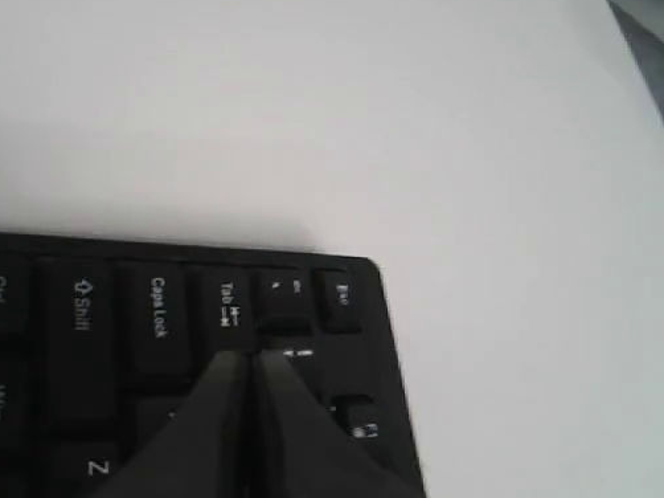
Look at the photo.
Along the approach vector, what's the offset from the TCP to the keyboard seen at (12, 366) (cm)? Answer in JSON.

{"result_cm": 2}

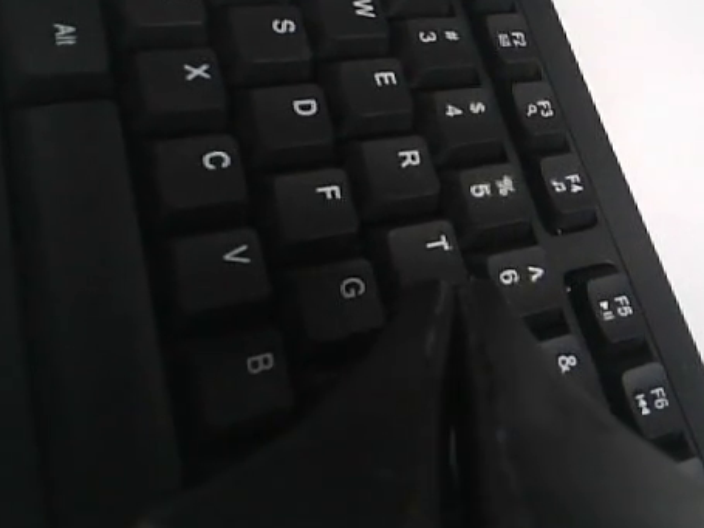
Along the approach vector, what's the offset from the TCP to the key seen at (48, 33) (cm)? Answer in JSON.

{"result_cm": 4}

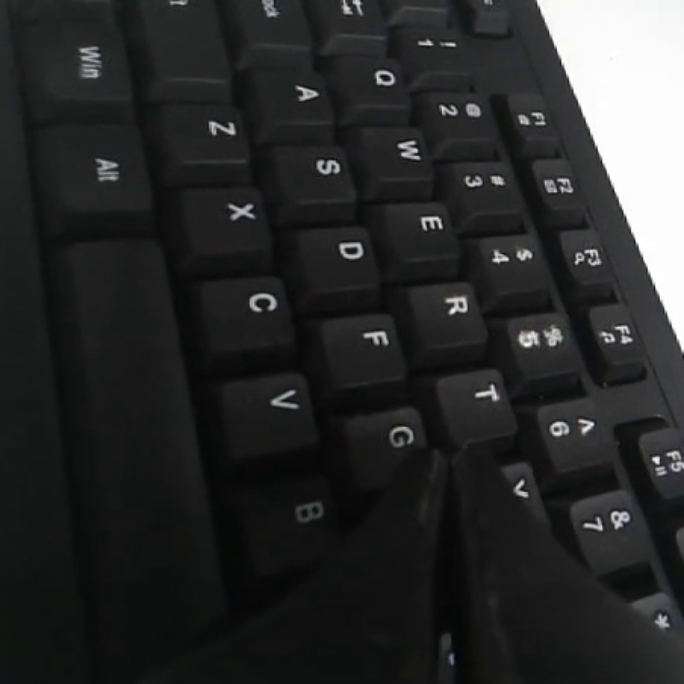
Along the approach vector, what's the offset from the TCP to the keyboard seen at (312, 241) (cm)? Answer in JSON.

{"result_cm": 4}

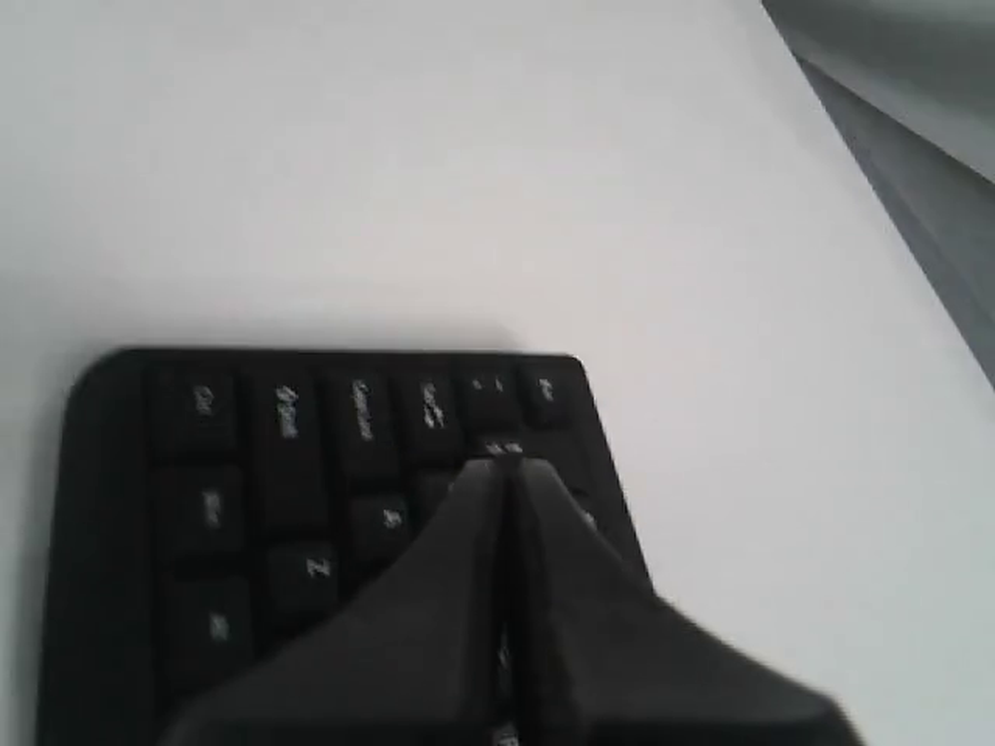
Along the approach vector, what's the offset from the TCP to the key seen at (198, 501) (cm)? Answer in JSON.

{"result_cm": 4}

